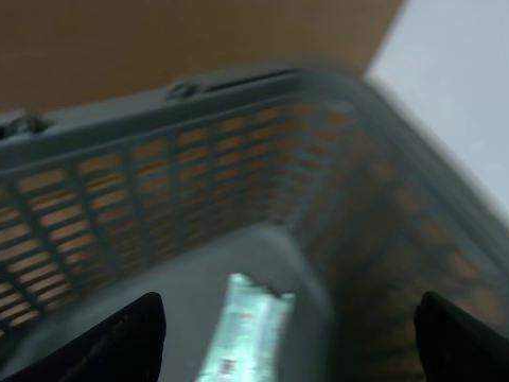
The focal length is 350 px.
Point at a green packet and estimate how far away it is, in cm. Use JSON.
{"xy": [241, 359], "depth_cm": 36.2}
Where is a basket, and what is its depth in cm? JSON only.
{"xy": [253, 171], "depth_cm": 36.7}
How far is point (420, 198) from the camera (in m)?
0.290
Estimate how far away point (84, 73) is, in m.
0.348
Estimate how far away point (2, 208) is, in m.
0.223
